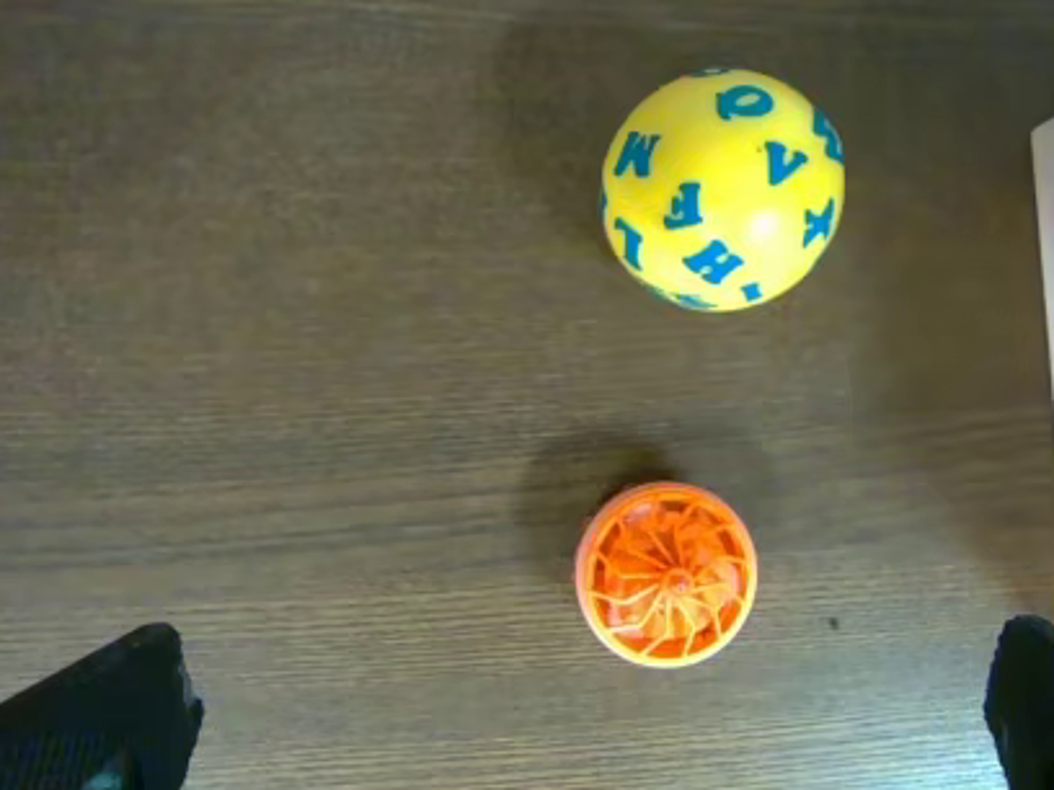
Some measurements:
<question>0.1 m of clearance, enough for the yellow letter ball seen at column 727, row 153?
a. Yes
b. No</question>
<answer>a.</answer>
